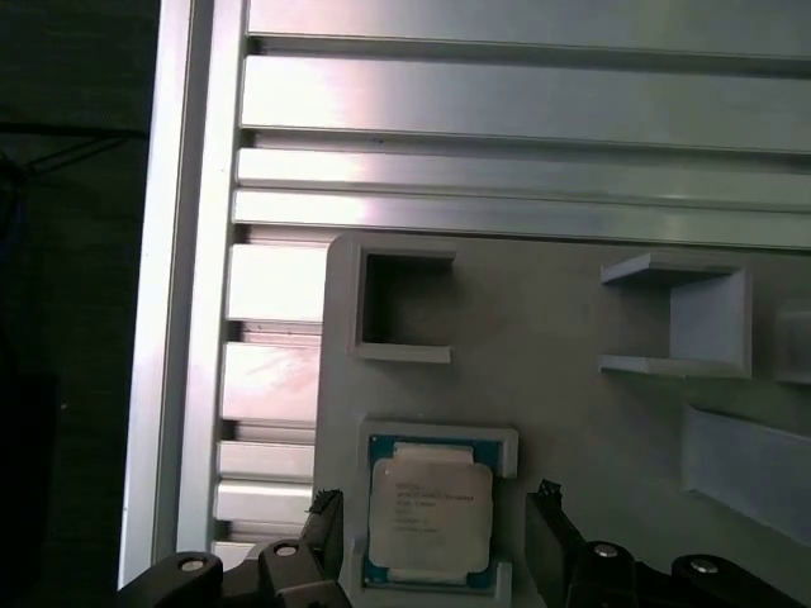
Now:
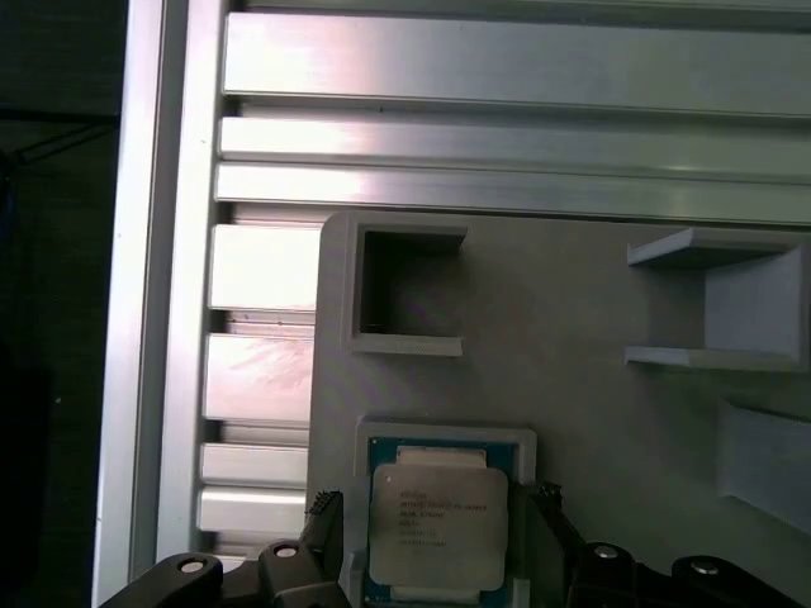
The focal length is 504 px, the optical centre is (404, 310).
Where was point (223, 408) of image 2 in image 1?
[238, 409]
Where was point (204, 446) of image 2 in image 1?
[221, 443]
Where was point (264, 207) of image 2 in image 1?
[276, 228]
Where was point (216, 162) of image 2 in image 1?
[233, 189]
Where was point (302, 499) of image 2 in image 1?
[309, 492]
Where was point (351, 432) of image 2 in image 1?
[354, 431]
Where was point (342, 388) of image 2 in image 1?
[346, 391]
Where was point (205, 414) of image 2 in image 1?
[222, 415]
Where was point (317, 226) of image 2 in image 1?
[324, 245]
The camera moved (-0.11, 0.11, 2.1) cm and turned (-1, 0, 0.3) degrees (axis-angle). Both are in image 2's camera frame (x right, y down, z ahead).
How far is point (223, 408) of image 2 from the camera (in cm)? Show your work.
Match in image 1: (238, 409)
Lens distortion: small
Corrected for the turn = (238, 409) rotated by (1, 0, -0.3) degrees = (239, 401)
Parallax in x = 239 - 223 = 16 px
Pixels from centre = 239 - 404 = -165 px
Depth = (focal length * move right - pixels from centre * move ahead) / parallax = (504 * (-0.11) - (-165) * 2.1) / 16 = (-55.44 - (-346.5)) / 16 = 291.06 / 16 = 18.2 cm
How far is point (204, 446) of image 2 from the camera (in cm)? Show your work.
Match in image 1: (221, 443)
Lens distortion: small
Corrected for the turn = (221, 443) rotated by (1, 0, -0.3) degrees = (222, 435)
Parallax in x = 222 - 204 = 18 px
Pixels from centre = 222 - 404 = -182 px
Depth = (focal length * move right - pixels from centre * move ahead) / parallax = (504 * (-0.11) - (-182) * 2.1) / 18 = (-55.44 - (-382.2)) / 18 = 326.76 / 18 = 18.2 cm
